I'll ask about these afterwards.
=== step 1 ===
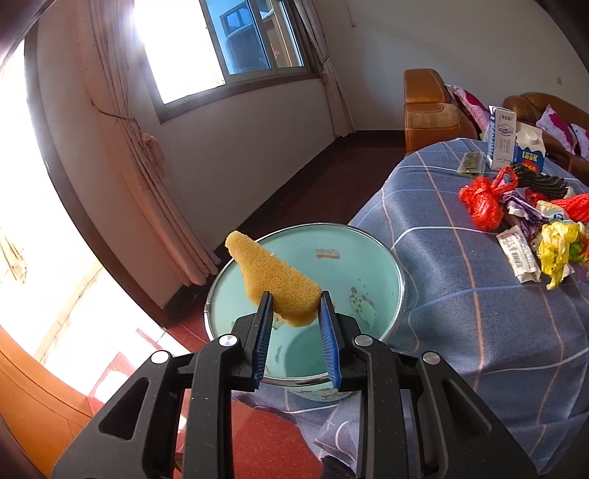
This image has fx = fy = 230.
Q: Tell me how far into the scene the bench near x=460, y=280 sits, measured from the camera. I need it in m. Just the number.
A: 0.168
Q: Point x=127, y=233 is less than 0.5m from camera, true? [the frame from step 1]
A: Nope.
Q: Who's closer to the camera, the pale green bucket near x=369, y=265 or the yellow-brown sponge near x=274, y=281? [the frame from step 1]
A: yellow-brown sponge
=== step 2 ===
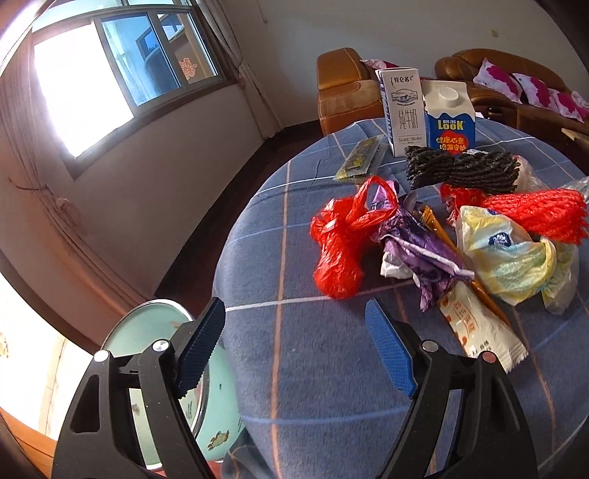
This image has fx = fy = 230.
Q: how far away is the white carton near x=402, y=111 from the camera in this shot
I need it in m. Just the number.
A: 0.243
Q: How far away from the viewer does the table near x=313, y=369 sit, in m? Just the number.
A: 0.128
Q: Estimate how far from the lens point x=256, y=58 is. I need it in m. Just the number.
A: 1.821
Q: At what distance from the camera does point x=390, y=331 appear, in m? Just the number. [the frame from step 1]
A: 0.169
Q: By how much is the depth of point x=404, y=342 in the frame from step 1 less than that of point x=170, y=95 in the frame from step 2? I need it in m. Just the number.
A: 0.964
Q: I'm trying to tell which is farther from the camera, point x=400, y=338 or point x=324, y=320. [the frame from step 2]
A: point x=324, y=320
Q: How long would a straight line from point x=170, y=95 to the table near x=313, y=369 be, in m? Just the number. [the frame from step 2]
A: 1.778
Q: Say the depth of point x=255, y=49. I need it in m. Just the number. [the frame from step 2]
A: 1.749
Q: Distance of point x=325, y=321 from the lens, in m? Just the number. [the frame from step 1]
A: 0.095
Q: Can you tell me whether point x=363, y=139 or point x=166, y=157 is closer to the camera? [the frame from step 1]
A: point x=166, y=157
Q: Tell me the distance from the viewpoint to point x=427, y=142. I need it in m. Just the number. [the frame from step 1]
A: 0.940
